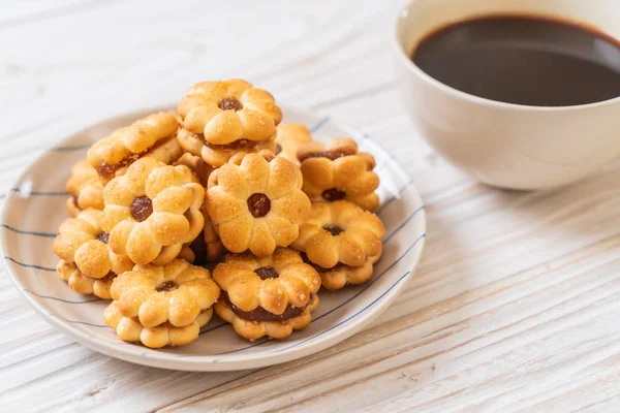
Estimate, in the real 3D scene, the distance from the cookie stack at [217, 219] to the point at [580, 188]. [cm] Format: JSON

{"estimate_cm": 17.7}

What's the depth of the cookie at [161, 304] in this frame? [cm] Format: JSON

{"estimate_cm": 37.7}

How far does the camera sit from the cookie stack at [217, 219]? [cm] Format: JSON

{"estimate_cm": 39.2}

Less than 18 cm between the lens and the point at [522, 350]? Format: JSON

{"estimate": false}

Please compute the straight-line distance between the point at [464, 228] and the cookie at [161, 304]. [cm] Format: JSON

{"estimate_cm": 14.6}

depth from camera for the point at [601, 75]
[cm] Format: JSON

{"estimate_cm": 44.8}

